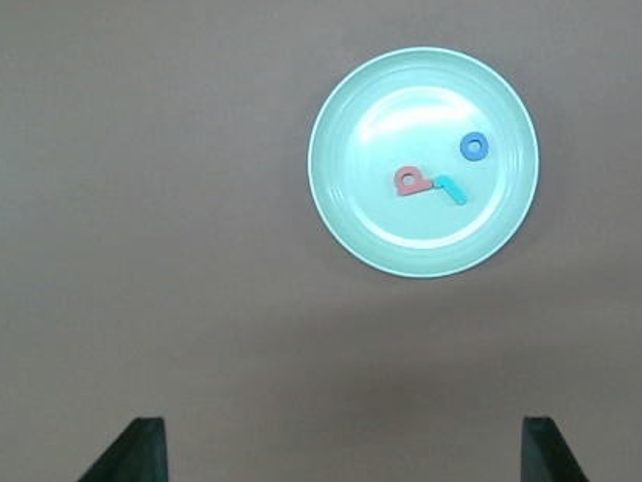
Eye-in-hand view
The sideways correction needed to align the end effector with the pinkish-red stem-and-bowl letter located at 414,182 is four centimetres to the right.
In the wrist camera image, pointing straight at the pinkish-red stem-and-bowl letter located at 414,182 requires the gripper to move up.
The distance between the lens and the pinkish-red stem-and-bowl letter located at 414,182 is fifty-four centimetres.
